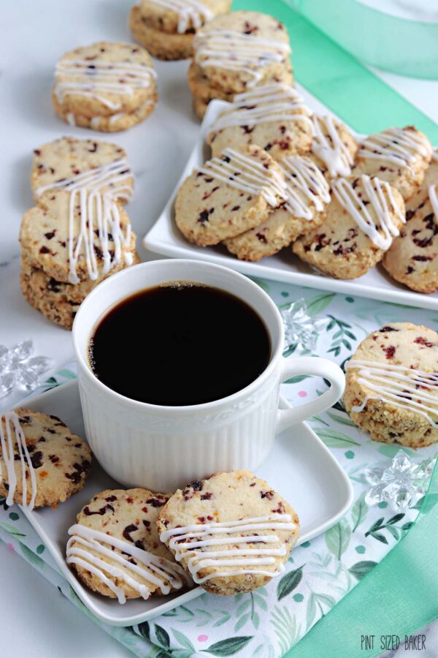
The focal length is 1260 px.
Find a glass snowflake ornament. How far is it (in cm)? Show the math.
Position in the image: (301, 325)
Endpoints: (290, 303), (312, 351)
Size in the image = sqrt((312 - 290)^2 + (351 - 303)^2) = 53 px
Real size: about 2.7 cm
Depth = focal length * real size / size in the image = 1260 * 2.7 / 53 = 64.2 cm
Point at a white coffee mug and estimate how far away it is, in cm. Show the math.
Position in the image: (193, 426)
Endpoints: (82, 398), (342, 387)
Size in the image = sqrt((342 - 82)^2 + (398 - 387)^2) = 260 px
Real size: about 11.0 cm
Depth = focal length * real size / size in the image = 1260 * 11.0 / 260 = 53.3 cm
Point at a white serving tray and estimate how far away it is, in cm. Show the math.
Position in the image: (281, 469)
Endpoints: (33, 525), (348, 481)
Size in the image = sqrt((348 - 33)^2 + (525 - 481)^2) = 318 px
Real size: about 14.0 cm
Depth = focal length * real size / size in the image = 1260 * 14.0 / 318 = 55.5 cm
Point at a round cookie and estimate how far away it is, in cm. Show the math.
Position in the image: (230, 532)
Endpoints: (158, 517), (294, 544)
Size in the image = sqrt((294 - 158)^2 + (544 - 517)^2) = 139 px
Real size: about 5.7 cm
Depth = focal length * real size / size in the image = 1260 * 5.7 / 139 = 51.7 cm
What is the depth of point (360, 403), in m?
0.593
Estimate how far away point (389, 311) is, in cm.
67.6
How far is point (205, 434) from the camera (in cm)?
52.1
